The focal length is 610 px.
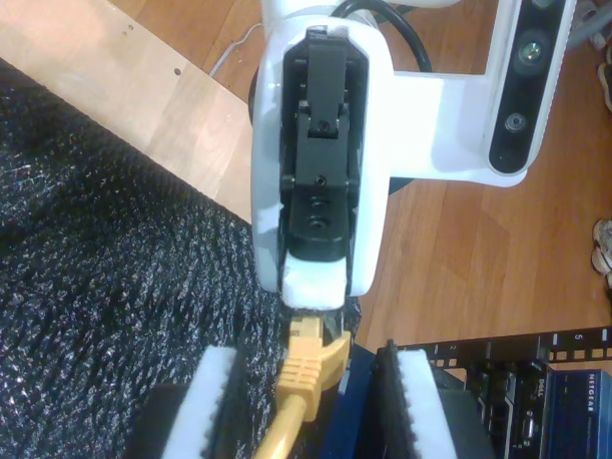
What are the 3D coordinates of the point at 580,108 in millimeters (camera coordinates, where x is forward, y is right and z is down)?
(3213, 1448, -637)

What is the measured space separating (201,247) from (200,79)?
0.812ft

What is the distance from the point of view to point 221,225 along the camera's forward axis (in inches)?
21.53

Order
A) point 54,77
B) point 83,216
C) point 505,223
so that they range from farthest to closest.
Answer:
point 505,223 > point 54,77 > point 83,216

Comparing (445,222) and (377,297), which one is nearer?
(377,297)

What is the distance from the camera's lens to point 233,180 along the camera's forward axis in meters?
0.687

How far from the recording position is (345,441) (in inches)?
26.19

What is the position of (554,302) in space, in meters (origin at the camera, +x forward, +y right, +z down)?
(2.743, 1.119, 0.327)

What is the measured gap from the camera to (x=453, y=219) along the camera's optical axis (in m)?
2.401

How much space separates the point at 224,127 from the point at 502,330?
6.740ft

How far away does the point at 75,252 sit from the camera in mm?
464

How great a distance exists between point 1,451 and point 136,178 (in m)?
0.220

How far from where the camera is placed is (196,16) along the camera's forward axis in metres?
1.873

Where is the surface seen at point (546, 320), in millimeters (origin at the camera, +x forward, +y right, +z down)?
(2679, 1057, 399)

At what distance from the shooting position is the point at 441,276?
7.544 feet

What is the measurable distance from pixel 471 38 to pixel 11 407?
2.502 m

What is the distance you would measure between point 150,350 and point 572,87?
3220 mm

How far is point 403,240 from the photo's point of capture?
2202mm

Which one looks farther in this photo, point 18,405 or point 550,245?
point 550,245

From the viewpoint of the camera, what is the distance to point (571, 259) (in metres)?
2.903

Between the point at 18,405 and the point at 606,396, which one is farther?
the point at 606,396

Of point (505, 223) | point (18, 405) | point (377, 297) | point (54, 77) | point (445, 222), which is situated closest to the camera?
point (18, 405)

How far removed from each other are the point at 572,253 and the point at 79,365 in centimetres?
284.9
